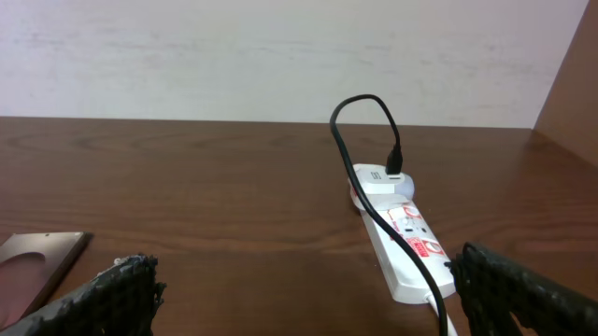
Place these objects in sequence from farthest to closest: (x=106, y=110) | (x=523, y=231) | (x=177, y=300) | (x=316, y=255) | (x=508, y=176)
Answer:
(x=106, y=110) → (x=508, y=176) → (x=523, y=231) → (x=316, y=255) → (x=177, y=300)

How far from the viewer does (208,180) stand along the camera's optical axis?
0.419 metres

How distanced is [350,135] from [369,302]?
34.2 centimetres

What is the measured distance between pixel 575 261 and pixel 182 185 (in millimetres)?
467

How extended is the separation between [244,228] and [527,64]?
1.989 ft

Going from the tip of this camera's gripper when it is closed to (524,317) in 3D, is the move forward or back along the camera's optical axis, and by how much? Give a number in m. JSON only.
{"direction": "back", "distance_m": 0.026}

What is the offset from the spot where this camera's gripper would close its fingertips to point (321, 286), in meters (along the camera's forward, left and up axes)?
(0.188, -0.024, -0.077)

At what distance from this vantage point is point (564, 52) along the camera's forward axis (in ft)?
1.838

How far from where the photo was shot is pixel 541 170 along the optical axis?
1.597 feet

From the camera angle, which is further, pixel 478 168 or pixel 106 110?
pixel 106 110

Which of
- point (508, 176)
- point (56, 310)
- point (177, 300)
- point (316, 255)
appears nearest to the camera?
point (56, 310)

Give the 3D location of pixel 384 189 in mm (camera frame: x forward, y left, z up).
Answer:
(335, -98, -26)

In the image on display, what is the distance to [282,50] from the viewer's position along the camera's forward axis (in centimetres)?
53.8

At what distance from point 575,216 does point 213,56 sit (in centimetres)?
59.0

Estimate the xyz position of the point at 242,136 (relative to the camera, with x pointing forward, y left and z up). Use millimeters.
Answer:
(535, 94, 53)

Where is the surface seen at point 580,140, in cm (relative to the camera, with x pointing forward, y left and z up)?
(53.4, -50.6, 4.6)

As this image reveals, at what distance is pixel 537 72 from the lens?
57.7cm

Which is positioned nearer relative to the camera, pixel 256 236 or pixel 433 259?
pixel 433 259

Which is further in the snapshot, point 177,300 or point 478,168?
point 478,168

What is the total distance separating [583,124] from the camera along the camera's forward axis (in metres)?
0.529

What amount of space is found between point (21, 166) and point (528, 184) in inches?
29.09

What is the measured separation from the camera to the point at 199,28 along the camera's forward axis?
20.17 inches

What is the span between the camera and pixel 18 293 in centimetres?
26.2

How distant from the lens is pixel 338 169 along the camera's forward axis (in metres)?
0.458

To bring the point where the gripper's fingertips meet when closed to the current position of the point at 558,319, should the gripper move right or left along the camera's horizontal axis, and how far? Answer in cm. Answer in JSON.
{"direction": "right", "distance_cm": 5.2}

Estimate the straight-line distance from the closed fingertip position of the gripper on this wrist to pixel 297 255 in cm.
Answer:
22.6

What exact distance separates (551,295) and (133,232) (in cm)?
35.6
